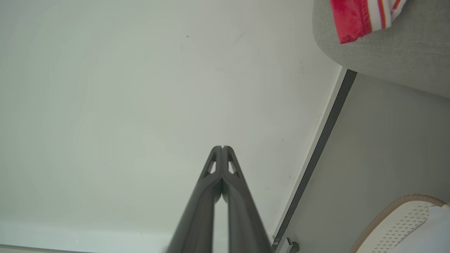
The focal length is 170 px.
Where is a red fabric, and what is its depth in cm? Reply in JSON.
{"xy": [350, 11], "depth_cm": 16.8}
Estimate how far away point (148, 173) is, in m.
0.77
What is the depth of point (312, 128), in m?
0.70
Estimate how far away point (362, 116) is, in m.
0.57
